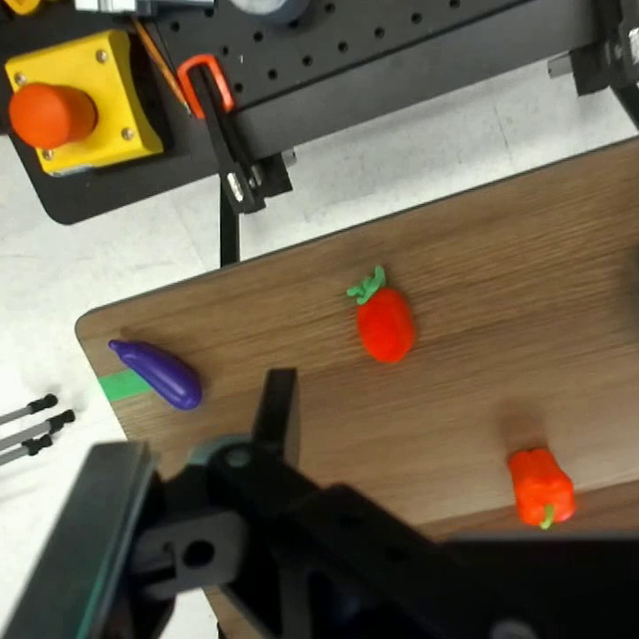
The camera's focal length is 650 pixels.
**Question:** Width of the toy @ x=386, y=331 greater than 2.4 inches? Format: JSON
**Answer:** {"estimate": false}

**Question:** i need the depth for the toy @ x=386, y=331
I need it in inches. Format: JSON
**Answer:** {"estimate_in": 18.9}

